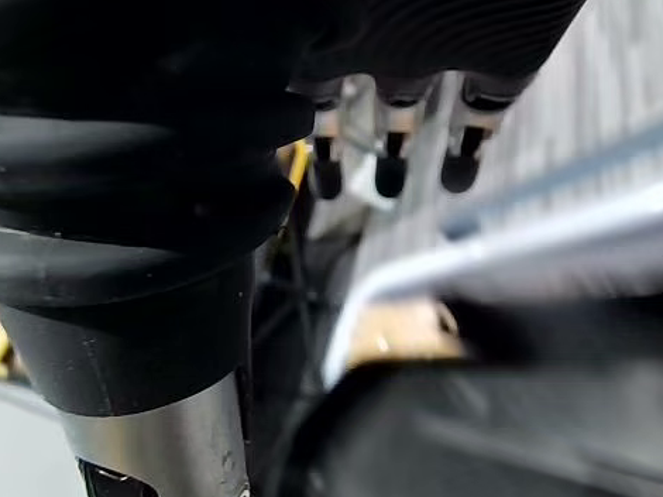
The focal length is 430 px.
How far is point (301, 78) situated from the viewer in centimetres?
8.8

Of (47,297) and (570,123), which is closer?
(47,297)

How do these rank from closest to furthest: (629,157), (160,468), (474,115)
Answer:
(160,468)
(474,115)
(629,157)

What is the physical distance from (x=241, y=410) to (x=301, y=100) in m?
0.059

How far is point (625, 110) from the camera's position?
2.420 feet

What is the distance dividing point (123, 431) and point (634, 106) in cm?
90.6

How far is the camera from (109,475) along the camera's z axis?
0.239 ft

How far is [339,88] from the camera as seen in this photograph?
0.415 ft

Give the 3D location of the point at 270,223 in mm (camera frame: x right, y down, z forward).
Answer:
(-10, -4, 67)

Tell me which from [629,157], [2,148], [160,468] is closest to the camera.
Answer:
[2,148]

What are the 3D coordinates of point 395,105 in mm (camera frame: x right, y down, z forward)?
(22, -48, 141)

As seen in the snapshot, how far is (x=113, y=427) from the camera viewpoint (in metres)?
0.070

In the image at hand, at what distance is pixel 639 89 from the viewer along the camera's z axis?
0.730 meters

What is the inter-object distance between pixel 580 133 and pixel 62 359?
93.1 centimetres

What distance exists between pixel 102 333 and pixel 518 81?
0.332ft

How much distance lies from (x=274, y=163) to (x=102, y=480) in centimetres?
6.1

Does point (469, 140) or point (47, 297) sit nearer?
point (47, 297)

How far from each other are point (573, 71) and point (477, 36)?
97.1cm

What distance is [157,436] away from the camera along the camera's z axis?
7.3cm

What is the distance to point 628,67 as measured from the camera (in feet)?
2.499

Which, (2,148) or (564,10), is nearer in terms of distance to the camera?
(2,148)

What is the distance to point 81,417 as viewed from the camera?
0.069 m

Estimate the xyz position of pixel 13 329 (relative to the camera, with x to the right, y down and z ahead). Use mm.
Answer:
(-46, 12, 63)
